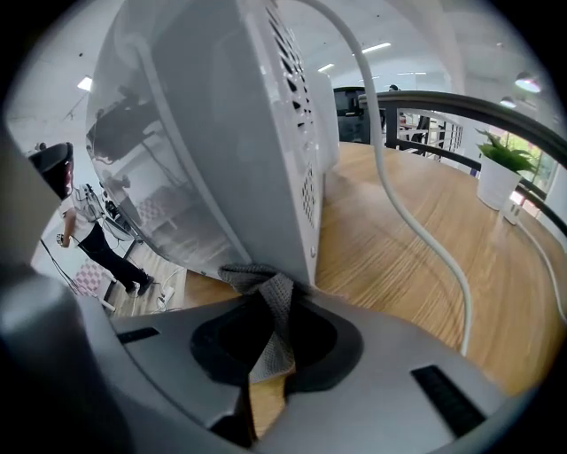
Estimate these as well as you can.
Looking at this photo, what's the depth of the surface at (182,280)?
Around 1.233 m.

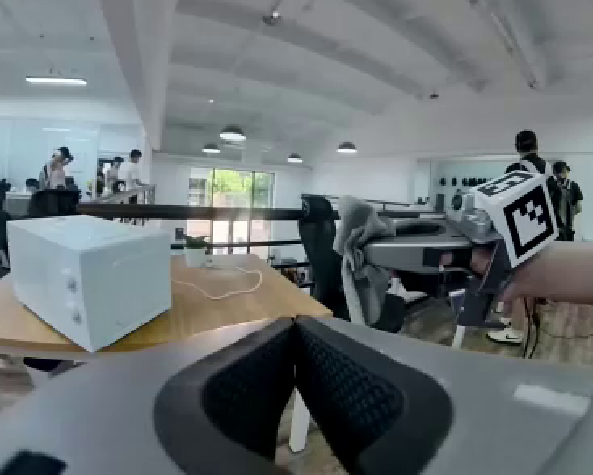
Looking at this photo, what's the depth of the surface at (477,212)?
Around 0.219 m.

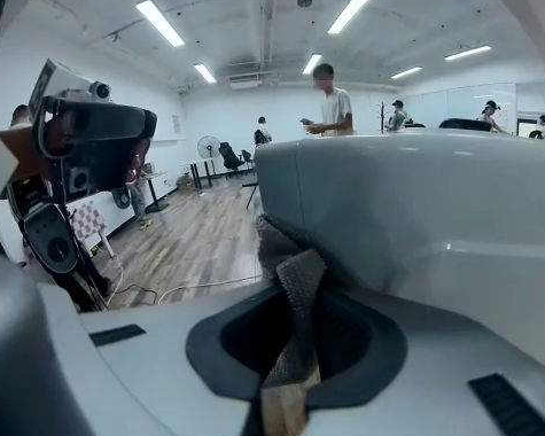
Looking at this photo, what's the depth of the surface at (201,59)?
Around 3.310 m.

